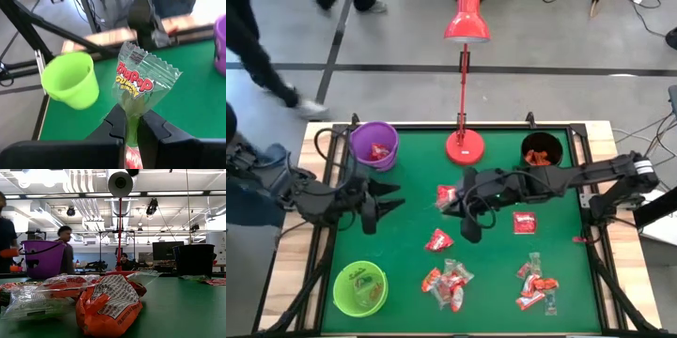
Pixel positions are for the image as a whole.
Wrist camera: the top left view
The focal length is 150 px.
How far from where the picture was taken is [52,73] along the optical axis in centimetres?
45.1

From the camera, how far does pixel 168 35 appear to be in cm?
55.1

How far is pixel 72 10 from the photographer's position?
2.75 metres

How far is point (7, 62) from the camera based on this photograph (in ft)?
7.17

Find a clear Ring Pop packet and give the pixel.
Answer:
(141, 84)

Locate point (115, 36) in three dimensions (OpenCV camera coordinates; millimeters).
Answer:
(12, -204, 653)

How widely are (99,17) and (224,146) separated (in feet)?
6.21

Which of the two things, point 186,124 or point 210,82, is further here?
point 210,82

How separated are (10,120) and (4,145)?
0.25 metres

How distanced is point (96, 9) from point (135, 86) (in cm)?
188.1

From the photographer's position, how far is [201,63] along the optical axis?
0.46m

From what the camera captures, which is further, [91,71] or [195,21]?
[195,21]

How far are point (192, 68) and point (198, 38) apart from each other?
5.35 inches

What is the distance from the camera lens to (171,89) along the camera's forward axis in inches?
17.08

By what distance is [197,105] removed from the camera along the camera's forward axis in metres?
0.39

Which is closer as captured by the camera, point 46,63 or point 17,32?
point 46,63

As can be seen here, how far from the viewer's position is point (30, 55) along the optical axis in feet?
7.09

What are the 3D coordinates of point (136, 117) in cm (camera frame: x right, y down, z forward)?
(1.3, 1.9, 8.7)
